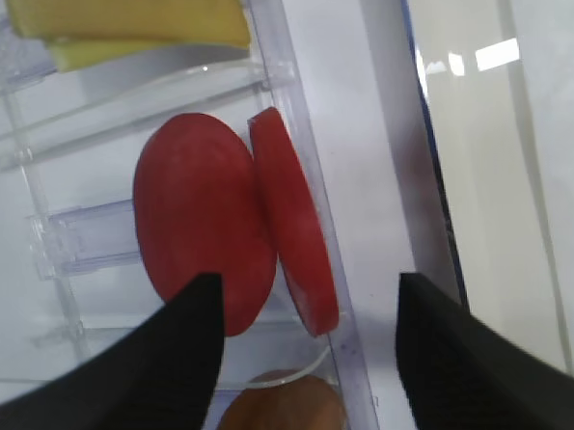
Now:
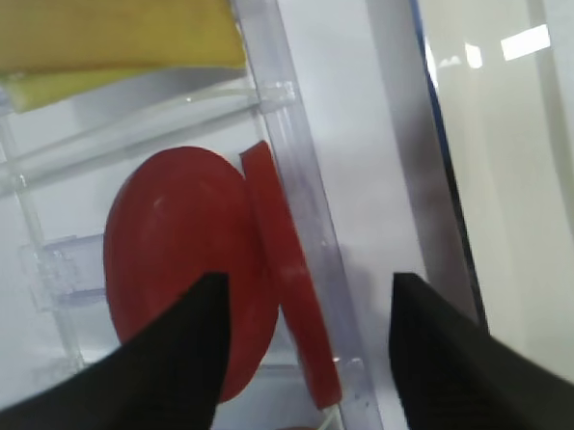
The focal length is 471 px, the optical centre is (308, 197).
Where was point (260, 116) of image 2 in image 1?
[262, 93]
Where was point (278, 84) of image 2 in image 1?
[280, 63]
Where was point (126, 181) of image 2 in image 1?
[150, 140]
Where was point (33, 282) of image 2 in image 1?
[36, 251]
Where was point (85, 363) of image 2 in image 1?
[85, 330]
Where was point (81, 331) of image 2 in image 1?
[83, 297]
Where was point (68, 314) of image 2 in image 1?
[70, 282]
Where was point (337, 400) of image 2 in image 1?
[332, 329]
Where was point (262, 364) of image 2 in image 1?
[258, 322]
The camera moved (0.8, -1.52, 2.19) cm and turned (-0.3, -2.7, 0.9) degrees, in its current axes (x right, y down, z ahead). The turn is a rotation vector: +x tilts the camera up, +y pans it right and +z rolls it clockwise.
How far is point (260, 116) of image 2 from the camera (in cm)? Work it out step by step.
Match in image 1: (262, 93)
Lens distortion: small
With the camera's turn undone = (262, 93) rotated by (0.3, 2.7, -0.9) degrees = (283, 91)
Parallax in y = 91 - 116 = -25 px
Pixels from centre = 91 - 197 = -106 px
Depth = (focal length × move down - pixels from centre × move ahead) / parallax = (471 × (-1.52) - (-106) × 2.19) / (-25) = (-715.92 - (-232.14)) / (-25) = -483.78 / (-25) = 19.4 cm
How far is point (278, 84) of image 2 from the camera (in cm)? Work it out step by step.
Match in image 1: (280, 63)
Lens distortion: small
With the camera's turn undone = (280, 63) rotated by (0.3, 2.7, -0.9) degrees = (300, 61)
Parallax in y = 61 - 84 = -23 px
Pixels from centre = 61 - 197 = -136 px
Depth = (focal length × move down - pixels from centre × move ahead) / parallax = (471 × (-1.52) - (-136) × 2.19) / (-23) = (-715.92 - (-297.84)) / (-23) = -418.08 / (-23) = 18.2 cm
